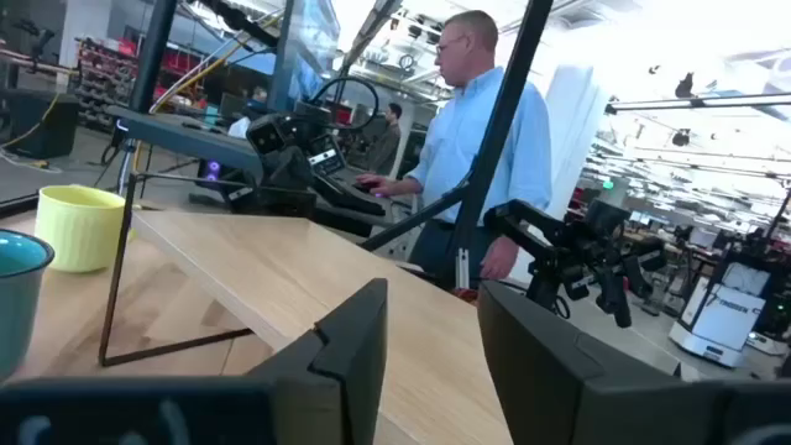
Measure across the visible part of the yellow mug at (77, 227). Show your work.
True span ≈ 11.2 cm
Opposite edges: (71, 271), (83, 187)
Span in the image = √((83 - 71)² + (271 - 187)²) = 85 px
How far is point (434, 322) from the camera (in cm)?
32.0
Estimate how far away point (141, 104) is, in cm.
109.8
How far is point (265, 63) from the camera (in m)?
1.27
